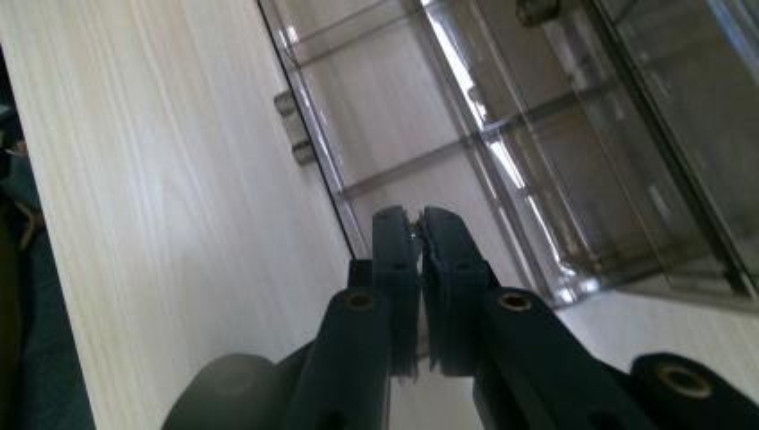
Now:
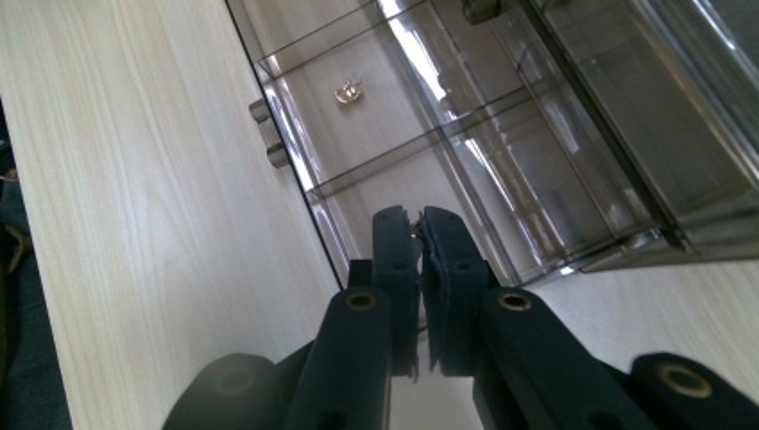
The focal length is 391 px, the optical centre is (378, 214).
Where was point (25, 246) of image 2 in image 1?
[36, 224]
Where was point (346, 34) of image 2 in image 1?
[377, 22]
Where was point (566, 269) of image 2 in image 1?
[596, 284]
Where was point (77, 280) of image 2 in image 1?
[93, 269]
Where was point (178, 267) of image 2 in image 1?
[196, 262]
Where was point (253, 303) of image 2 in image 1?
[273, 303]
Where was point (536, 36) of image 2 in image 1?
[600, 50]
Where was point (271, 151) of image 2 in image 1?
[297, 148]
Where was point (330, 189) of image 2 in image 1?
[356, 189]
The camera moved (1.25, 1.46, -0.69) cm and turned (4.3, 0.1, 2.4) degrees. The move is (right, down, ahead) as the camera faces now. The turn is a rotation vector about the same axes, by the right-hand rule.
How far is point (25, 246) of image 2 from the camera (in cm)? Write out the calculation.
Same point in image 1: (36, 224)
Lens distortion: small
With the camera's turn undone = (36, 224) rotated by (-4.3, -0.1, -2.4) degrees = (34, 268)
Disparity in y = 268 − 246 = 22 px
Pixels from centre = 268 − 214 = 54 px
Depth = (focal length × move down − pixels from centre × move ahead) ÷ disparity = (391 × 1.46 − 54 × (-0.69)) ÷ 22 = (570.86 − (-37.26)) ÷ 22 = 608.12 ÷ 22 = 27.6 cm
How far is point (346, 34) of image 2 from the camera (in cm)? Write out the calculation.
Same point in image 1: (377, 22)
Lens distortion: small
With the camera's turn undone = (377, 22) rotated by (-4.3, -0.1, -2.4) degrees = (369, 57)
Disparity in x = 369 − 346 = 23 px
Pixels from centre = 369 − 378 = -9 px
Depth = (focal length × move right − pixels from centre × move ahead) ÷ disparity = (391 × 1.25 − (-9) × (-0.69)) ÷ 23 = (488.75 − 6.21) ÷ 23 = 482.54 ÷ 23 = 21.0 cm
